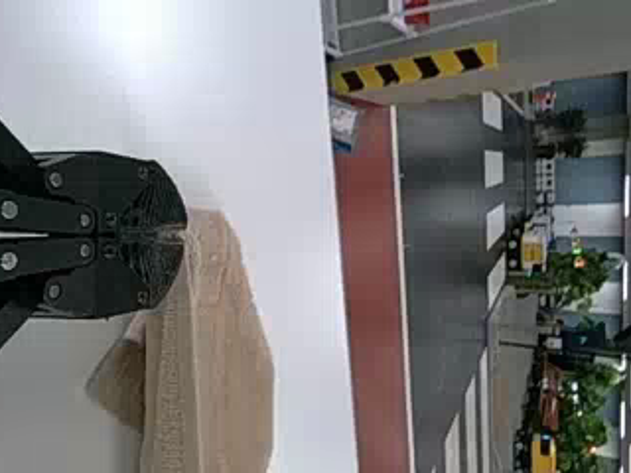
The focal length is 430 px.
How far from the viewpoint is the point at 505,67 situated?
1.910m

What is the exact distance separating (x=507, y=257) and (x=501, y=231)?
0.878 meters

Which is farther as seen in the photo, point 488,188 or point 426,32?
point 488,188

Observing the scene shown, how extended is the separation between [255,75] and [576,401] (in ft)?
44.642

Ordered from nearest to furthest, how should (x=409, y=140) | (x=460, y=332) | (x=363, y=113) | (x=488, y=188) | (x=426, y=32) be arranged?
(x=426, y=32)
(x=363, y=113)
(x=409, y=140)
(x=460, y=332)
(x=488, y=188)

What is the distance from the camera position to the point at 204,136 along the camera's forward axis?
390mm

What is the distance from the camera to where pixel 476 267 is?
5601 millimetres

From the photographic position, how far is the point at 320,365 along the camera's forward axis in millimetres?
536

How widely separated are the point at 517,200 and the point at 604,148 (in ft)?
17.941

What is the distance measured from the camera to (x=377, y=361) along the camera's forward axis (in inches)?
108.06

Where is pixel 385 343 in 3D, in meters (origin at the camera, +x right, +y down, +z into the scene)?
(0.472, 0.722, 2.861)

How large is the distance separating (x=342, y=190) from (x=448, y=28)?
0.924 metres

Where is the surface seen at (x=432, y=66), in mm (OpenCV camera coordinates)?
(533, -773, 1910)

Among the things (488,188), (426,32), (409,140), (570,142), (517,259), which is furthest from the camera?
(570,142)

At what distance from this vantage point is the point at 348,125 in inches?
81.00

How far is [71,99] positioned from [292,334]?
1.033ft

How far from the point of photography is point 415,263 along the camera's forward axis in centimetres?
342.4

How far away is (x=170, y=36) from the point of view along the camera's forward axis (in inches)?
14.03

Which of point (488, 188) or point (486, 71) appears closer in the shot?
point (486, 71)

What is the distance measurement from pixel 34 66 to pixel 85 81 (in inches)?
1.26

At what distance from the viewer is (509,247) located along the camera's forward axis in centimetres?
828.8

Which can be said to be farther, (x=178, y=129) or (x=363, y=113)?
(x=363, y=113)

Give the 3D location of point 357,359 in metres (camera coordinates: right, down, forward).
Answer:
(0.249, 0.718, 2.486)
